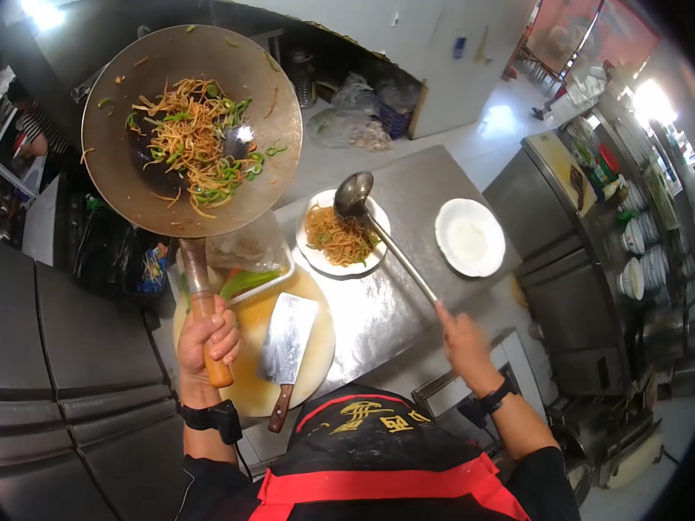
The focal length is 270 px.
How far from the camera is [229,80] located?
1.352 feet

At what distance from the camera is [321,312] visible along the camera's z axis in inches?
24.09

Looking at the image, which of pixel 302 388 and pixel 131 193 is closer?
pixel 131 193

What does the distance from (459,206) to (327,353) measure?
21.79 inches

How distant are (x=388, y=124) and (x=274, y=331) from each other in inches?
72.17

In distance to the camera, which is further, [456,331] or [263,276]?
[263,276]

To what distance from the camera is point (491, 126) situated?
2.42 m

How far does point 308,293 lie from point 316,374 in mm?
192

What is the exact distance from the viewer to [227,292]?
0.55 m

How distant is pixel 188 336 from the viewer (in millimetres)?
283

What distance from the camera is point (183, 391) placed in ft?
0.95

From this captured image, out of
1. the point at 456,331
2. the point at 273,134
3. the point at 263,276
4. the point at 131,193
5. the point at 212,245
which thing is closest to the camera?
the point at 131,193

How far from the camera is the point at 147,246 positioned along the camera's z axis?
1154 millimetres

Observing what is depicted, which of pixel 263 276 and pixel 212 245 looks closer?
pixel 212 245

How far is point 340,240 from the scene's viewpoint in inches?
25.34

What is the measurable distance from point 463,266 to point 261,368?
1.922 ft

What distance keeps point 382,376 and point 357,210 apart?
1.14 m

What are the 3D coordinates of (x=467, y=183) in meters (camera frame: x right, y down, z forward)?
(0.415, -0.263, 0.828)

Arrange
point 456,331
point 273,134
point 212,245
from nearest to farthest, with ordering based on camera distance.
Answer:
point 456,331
point 273,134
point 212,245

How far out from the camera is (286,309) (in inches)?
23.93

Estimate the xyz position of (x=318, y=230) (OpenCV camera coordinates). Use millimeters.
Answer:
(-73, -75, 666)

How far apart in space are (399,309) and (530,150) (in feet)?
3.47

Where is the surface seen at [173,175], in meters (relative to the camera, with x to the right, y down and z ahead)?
(-0.322, -0.163, 0.404)
